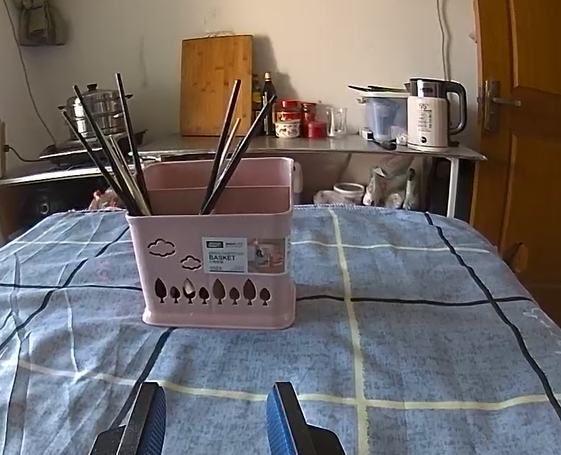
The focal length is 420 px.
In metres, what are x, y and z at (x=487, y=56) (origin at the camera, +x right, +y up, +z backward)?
(0.751, 0.626, -1.280)

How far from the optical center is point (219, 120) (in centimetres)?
171.0

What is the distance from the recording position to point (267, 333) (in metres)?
0.365

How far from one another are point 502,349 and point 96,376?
35.3cm

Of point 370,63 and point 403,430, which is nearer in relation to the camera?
point 403,430

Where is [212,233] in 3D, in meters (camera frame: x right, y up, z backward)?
(-0.058, -0.005, -0.355)

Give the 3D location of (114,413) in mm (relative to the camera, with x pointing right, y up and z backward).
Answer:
(-119, -134, -265)

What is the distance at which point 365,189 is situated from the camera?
5.735 ft

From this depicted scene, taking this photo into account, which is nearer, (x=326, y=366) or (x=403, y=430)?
(x=403, y=430)

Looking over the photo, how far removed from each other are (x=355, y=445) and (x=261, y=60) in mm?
1699

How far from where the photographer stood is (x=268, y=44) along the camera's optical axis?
1678 mm

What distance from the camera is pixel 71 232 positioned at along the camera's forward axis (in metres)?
0.645

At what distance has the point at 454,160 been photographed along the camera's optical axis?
131.1 centimetres

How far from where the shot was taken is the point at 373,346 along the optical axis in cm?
34.1

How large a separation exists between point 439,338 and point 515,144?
1.317 meters

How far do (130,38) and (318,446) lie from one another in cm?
196.7

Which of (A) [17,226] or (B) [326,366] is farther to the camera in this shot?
(A) [17,226]

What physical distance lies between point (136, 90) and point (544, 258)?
1.895 meters

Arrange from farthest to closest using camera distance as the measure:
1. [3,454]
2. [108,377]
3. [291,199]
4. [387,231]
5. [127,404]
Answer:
[387,231] → [291,199] → [108,377] → [127,404] → [3,454]

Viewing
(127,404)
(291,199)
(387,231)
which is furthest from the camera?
(387,231)

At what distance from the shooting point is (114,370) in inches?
12.19

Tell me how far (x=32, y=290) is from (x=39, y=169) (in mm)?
1245

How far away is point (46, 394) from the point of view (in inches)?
10.83
